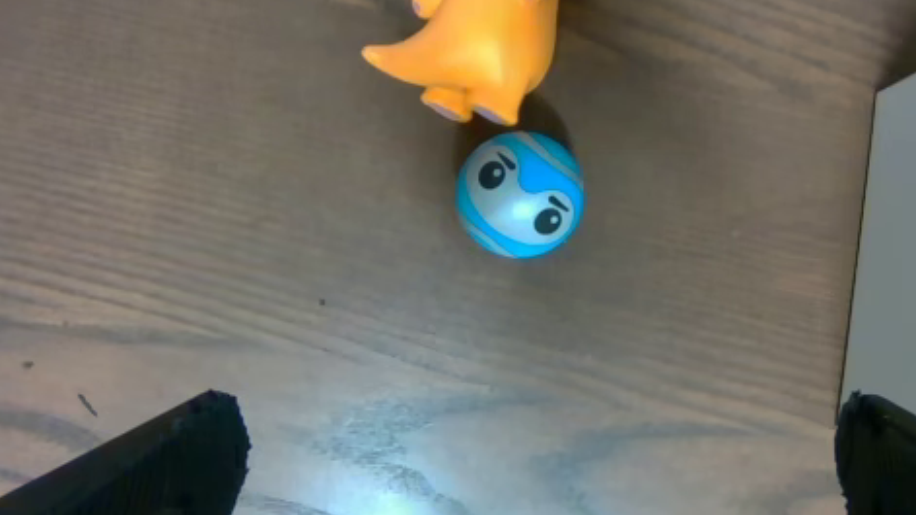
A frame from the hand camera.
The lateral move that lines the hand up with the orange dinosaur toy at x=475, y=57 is 2.5 cm left.
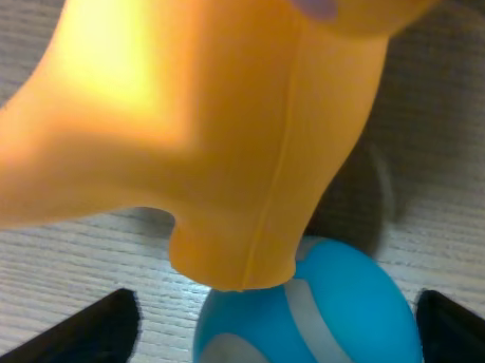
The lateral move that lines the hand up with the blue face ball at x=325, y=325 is 1.1 cm right.
